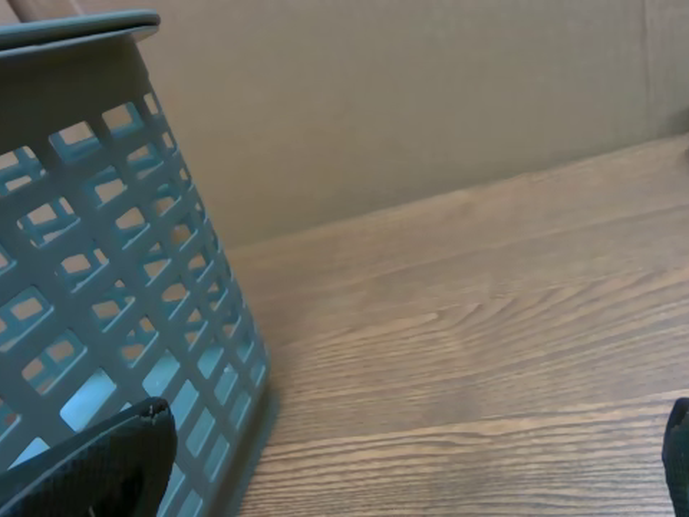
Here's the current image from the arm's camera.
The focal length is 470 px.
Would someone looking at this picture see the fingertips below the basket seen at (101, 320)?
Yes.
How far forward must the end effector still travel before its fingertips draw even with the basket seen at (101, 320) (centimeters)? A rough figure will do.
Looking down the gripper's axis, the fingertips are behind the basket seen at (101, 320) by 10 centimeters.
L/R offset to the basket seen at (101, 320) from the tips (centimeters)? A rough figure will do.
Compared with the fingertips, the basket seen at (101, 320) sits off to the side by 14 centimeters to the left.
